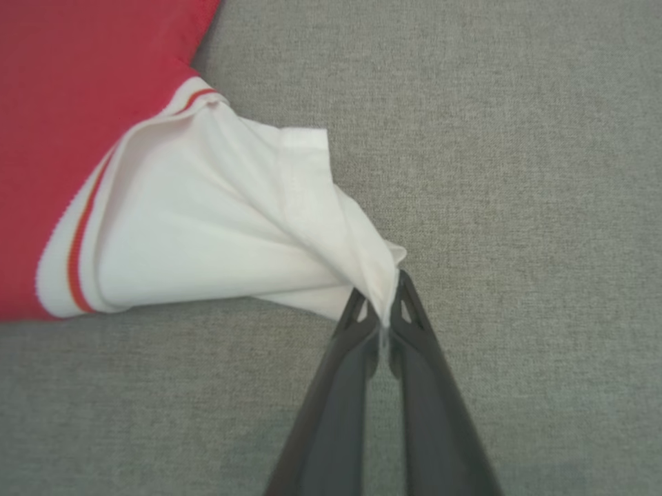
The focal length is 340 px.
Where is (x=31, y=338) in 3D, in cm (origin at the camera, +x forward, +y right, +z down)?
(14.5, -12.0, 3.6)

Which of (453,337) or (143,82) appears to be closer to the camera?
(453,337)

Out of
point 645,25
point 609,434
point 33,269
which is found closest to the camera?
point 609,434

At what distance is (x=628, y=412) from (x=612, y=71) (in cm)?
16.9

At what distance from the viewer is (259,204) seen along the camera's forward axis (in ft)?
0.402

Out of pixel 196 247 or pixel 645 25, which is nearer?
pixel 196 247

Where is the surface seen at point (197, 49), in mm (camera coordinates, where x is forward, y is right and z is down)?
(179, -68, -101)

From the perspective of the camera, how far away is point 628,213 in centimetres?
13.9

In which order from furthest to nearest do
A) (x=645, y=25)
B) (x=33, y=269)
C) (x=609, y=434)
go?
1. (x=645, y=25)
2. (x=33, y=269)
3. (x=609, y=434)

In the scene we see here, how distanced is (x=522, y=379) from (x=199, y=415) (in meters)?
0.126

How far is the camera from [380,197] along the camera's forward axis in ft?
0.484

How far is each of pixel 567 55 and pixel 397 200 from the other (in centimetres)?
12.7

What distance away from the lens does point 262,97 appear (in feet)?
0.545

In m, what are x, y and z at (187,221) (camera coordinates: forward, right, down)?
(0.131, -0.053, -0.010)

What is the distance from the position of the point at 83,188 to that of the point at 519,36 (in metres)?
0.223

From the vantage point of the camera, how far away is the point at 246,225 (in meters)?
0.127

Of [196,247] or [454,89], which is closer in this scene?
[196,247]

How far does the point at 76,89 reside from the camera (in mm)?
167

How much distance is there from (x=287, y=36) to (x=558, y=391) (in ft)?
0.688

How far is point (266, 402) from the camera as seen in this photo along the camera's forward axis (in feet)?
0.433

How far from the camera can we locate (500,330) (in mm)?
130

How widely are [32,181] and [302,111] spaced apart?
0.402 feet

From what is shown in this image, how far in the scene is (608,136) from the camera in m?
0.149
